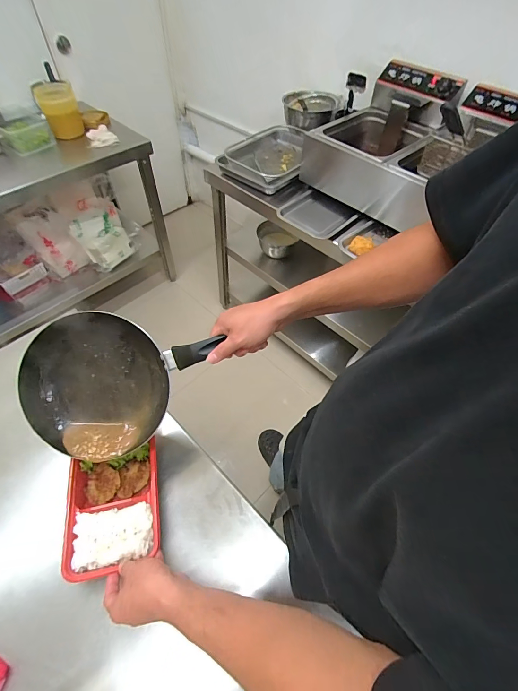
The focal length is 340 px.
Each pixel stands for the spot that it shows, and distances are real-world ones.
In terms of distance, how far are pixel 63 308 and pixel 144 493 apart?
1.280 metres

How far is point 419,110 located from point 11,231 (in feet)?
5.712

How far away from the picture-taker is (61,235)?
5.224ft

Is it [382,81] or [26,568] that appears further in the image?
[382,81]

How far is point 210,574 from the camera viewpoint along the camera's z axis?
1.716 feet

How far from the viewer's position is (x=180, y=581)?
15.72 inches

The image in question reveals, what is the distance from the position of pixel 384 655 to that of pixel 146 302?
1.874m

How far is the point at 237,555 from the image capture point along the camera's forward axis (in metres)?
0.542

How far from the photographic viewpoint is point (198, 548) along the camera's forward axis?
1.770 feet

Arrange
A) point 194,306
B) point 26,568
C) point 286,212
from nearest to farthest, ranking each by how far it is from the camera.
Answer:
point 26,568 < point 286,212 < point 194,306

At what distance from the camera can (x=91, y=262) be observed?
64.84 inches

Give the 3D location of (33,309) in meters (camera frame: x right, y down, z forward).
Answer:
(-0.999, -0.158, 1.493)

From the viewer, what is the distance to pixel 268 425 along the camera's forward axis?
4.755ft

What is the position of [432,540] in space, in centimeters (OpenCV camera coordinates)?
(9.9, 11.2, 19.3)

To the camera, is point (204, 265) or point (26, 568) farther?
point (204, 265)

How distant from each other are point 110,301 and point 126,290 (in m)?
0.100

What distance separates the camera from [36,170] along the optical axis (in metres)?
1.316

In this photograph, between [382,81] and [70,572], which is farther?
[382,81]

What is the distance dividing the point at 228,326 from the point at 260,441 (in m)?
0.953

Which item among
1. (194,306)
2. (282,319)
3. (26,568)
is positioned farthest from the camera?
(194,306)

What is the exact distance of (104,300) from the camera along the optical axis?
1720 millimetres

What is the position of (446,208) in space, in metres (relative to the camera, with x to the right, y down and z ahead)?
(0.210, -0.153, 0.377)

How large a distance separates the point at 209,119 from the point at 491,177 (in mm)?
2105
